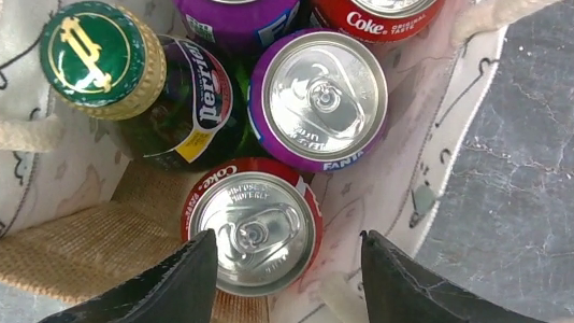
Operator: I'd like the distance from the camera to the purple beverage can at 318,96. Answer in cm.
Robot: Approximately 17.5 centimetres.
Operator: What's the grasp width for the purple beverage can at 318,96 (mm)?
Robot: Around 59 millimetres across.
